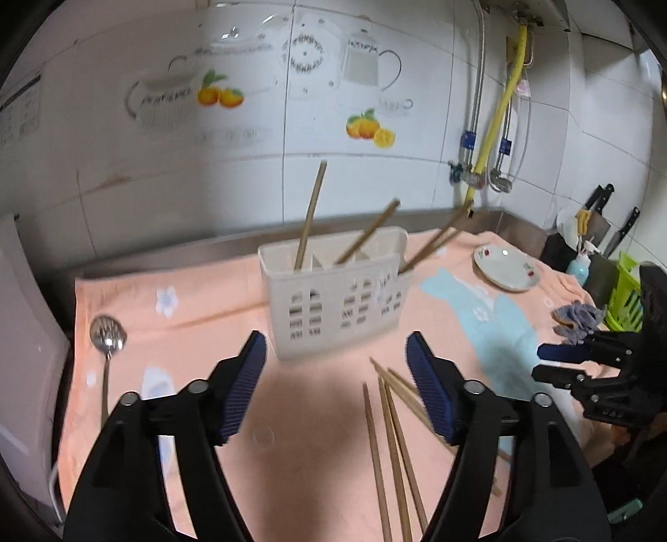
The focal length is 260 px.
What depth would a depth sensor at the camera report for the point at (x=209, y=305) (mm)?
356 mm
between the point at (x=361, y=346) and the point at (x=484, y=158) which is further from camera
the point at (x=484, y=158)
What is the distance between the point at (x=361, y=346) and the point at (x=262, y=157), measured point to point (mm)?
305 mm
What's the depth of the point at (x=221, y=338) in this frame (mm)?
333 mm
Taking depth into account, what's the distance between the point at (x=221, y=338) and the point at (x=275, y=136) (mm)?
301 mm
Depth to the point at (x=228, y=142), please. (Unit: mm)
301 mm
